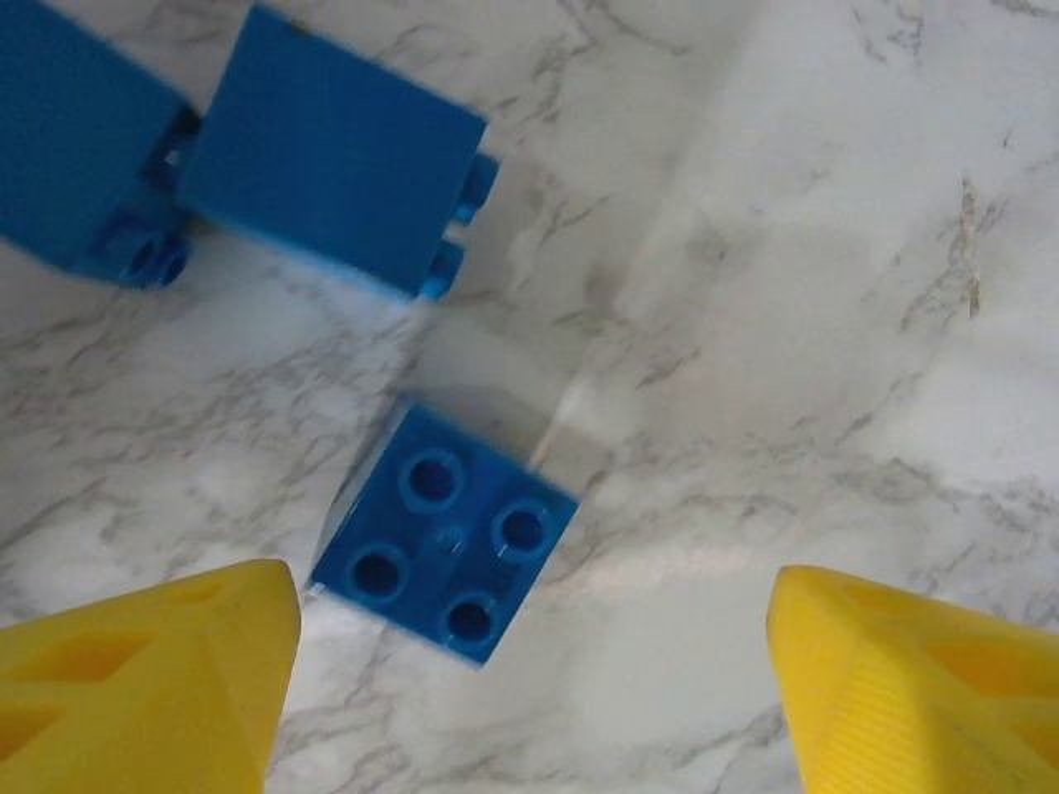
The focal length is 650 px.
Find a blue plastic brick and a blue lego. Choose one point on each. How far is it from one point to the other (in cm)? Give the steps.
Blue plastic brick: pixel (442, 533), depth ≈ 10.0 cm
Blue lego: pixel (328, 157), depth ≈ 9.8 cm
Offset across the image ≈ 6.0 cm
Depth offset = 10.0 - 9.8 = 0.2 cm
Distance = √(offset across the image² + depth offset²) = √(6.0² + 0.2²) = 6.0 cm
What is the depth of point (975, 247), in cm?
16.3
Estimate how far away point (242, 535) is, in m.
0.130
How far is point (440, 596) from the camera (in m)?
0.101
